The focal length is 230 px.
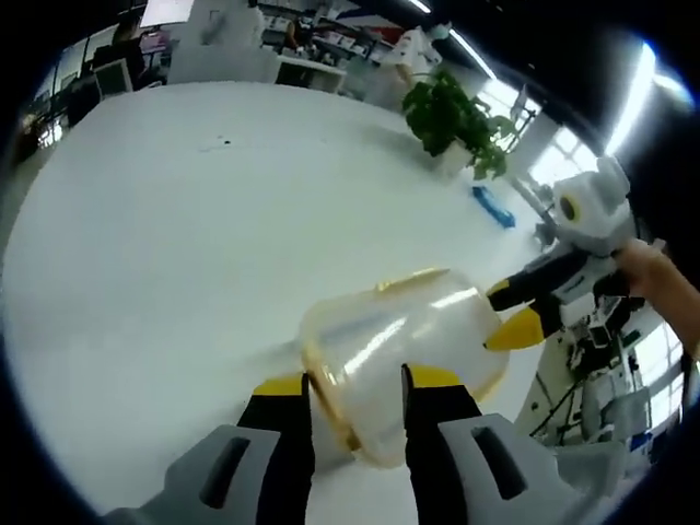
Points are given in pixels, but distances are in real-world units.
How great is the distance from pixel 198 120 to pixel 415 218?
1.614 ft

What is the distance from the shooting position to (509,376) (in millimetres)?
251

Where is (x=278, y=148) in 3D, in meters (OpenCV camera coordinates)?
(-0.141, -0.204, 0.363)

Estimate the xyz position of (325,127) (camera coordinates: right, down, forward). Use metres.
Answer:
(-0.081, -0.344, 0.517)

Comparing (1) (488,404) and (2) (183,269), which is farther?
(1) (488,404)

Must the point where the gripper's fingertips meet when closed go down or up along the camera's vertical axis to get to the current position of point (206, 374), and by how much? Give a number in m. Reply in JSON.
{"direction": "down", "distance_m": 0.034}

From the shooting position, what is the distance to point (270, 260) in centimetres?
22.1

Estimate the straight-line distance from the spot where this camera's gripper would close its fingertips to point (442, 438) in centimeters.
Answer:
8.0

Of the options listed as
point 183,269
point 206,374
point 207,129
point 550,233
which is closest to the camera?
point 206,374

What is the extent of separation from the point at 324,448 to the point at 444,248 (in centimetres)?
33.6

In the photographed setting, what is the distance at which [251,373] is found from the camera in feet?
0.495

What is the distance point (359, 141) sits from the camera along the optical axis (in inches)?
21.02

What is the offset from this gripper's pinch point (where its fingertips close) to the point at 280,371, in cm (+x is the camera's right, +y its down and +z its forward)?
(-5.8, 3.5, 3.8)

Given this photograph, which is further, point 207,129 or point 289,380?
point 207,129

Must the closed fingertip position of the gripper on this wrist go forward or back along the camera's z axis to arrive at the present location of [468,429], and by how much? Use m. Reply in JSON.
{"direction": "back", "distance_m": 0.074}

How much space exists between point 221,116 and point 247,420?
560mm

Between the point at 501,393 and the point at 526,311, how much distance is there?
0.173 metres

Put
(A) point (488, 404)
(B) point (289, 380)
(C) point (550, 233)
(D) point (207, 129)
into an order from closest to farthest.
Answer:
(B) point (289, 380) < (A) point (488, 404) < (D) point (207, 129) < (C) point (550, 233)

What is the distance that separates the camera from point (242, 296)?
7.34 inches

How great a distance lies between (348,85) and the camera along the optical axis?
1648 mm

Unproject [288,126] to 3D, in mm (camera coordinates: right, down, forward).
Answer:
(-155, -306, 441)

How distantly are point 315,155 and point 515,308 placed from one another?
18.62 inches

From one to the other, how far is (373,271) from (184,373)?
8.72 inches

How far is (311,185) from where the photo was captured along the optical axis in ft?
1.076

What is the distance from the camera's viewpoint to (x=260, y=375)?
0.154 m

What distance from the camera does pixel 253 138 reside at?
0.356 meters

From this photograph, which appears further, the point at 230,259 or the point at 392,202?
the point at 392,202
